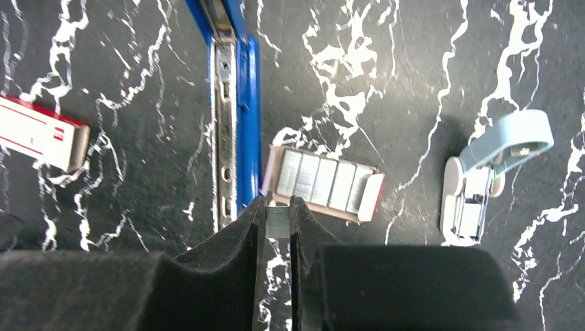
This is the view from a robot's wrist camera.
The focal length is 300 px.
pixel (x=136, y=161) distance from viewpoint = 240 mm
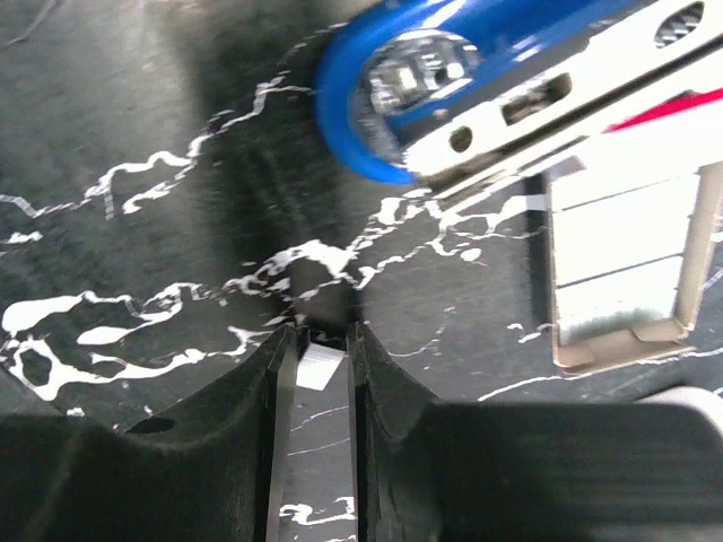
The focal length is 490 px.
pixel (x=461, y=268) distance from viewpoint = 141 mm
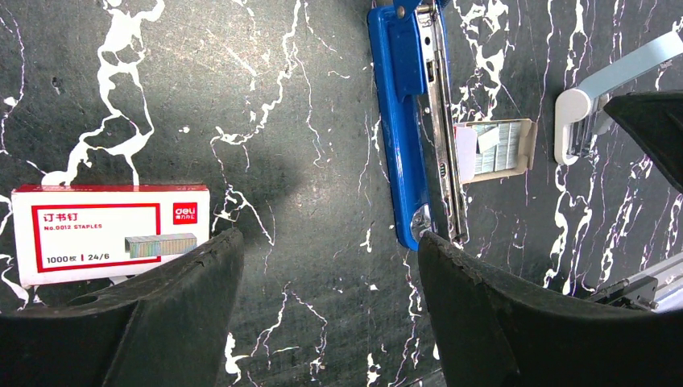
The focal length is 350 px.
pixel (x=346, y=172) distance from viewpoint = 204 mm
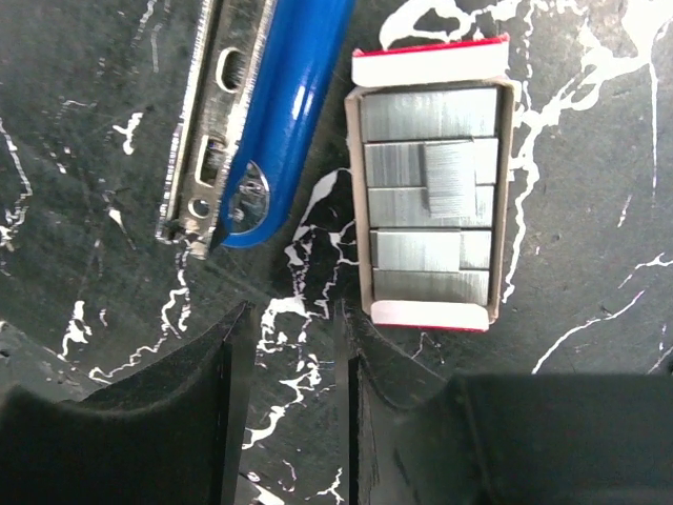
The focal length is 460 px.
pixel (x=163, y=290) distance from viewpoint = 179 mm
